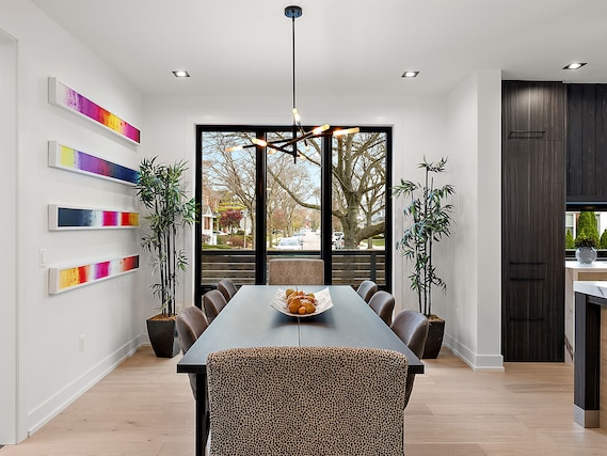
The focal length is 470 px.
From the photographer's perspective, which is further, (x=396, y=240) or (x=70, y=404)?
(x=396, y=240)

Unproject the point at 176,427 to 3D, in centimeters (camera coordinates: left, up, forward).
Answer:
(79, -125, 292)

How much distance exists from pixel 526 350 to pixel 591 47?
8.65ft

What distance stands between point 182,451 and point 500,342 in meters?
2.95

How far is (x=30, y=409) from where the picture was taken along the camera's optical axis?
2.83m

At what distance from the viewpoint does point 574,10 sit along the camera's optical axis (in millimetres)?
3028

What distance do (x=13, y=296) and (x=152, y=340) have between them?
1861 millimetres

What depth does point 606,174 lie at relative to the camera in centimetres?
462

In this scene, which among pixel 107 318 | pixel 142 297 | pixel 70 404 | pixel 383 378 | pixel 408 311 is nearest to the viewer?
pixel 383 378

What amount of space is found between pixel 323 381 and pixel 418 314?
1.29 metres

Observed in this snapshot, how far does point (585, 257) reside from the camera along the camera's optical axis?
4.50m

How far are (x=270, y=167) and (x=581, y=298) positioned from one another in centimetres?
322

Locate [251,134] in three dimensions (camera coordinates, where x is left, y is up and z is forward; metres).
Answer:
(0.58, 1.04, 5.18)

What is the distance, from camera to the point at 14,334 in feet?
8.82

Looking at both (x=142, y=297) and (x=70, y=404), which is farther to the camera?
(x=142, y=297)

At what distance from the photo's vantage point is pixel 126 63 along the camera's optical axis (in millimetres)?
4002

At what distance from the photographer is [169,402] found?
3.35 metres

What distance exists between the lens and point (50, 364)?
309cm

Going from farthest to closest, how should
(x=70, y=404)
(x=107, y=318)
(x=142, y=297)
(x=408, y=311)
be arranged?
(x=142, y=297), (x=107, y=318), (x=70, y=404), (x=408, y=311)

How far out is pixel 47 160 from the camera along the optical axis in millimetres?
3040

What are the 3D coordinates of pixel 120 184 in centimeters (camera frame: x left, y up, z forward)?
(170, 41, 431)

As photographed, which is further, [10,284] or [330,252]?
[330,252]

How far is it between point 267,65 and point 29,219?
228 centimetres
